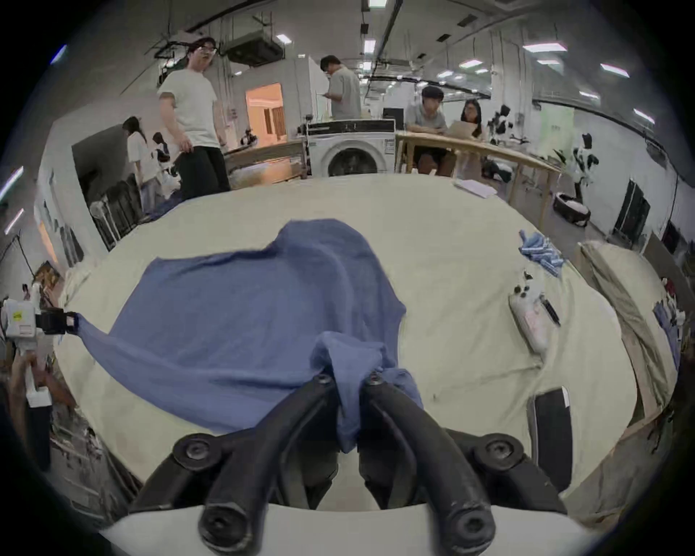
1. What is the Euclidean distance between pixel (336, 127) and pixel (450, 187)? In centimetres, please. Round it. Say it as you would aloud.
Eighty-five centimetres
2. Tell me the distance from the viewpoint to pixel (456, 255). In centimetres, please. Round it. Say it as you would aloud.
Thirty-nine centimetres
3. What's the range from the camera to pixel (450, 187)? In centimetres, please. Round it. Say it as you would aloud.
Seventy-four centimetres
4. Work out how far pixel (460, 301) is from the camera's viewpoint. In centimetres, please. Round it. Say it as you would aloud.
Thirty centimetres
